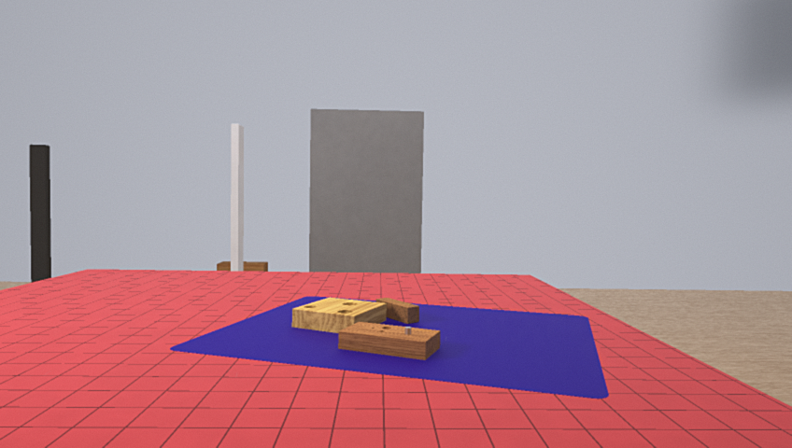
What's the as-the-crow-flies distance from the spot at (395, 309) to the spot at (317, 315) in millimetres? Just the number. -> 135
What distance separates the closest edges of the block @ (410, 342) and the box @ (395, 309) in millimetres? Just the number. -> 106
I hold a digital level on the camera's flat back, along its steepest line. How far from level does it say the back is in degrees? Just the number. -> 87
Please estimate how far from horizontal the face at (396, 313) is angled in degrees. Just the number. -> 90
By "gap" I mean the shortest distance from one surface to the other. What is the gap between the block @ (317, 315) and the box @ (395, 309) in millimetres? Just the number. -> 12
